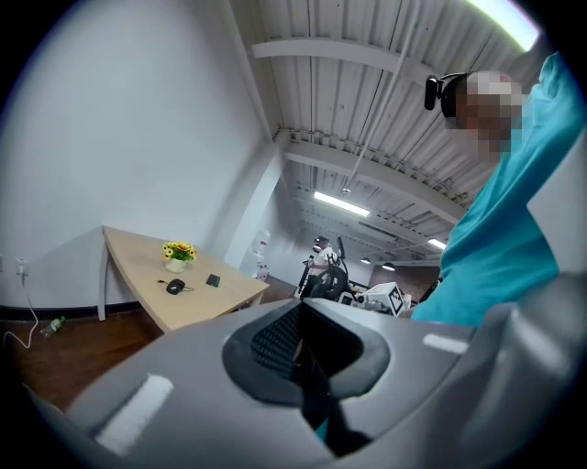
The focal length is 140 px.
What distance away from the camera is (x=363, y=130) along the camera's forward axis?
1.555 m

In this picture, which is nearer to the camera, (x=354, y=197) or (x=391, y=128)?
(x=391, y=128)

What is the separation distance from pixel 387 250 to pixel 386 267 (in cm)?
74.9

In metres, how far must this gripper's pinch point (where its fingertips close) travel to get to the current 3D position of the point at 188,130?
1.444

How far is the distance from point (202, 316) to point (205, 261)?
758 mm

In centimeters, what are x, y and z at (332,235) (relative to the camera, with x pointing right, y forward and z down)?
(142.2, 521.8, 11.9)

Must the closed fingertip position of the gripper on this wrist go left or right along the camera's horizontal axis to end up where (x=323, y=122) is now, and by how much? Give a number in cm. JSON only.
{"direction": "right", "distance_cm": 39.7}

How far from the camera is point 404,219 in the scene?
3.158m

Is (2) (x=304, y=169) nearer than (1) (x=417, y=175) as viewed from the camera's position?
No

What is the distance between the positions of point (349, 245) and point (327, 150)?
4.122m

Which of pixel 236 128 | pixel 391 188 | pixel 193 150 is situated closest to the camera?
pixel 193 150

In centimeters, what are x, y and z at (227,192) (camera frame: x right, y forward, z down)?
(-86.5, 161.9, -50.8)

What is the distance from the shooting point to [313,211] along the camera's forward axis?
4774 mm

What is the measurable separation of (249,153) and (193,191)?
3.218ft

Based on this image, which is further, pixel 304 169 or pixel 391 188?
pixel 304 169

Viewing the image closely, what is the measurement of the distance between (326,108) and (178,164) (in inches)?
72.63

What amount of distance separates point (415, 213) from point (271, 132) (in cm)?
351.2

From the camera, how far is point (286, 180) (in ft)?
10.656

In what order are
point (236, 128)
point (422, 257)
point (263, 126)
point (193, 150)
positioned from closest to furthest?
point (193, 150), point (236, 128), point (263, 126), point (422, 257)

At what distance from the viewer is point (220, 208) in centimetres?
160.8

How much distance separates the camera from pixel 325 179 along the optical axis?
306.4 centimetres

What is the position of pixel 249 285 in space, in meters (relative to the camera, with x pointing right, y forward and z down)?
(-0.352, 1.009, 0.408)

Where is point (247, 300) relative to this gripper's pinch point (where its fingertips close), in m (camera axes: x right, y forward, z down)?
(-0.300, 0.656, 0.360)

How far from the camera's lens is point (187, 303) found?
1.464 feet

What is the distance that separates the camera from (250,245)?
243.6 centimetres

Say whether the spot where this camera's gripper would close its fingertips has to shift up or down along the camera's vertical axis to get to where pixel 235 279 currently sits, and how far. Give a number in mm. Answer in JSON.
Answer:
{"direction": "down", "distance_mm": 307}

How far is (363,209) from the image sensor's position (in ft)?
8.249
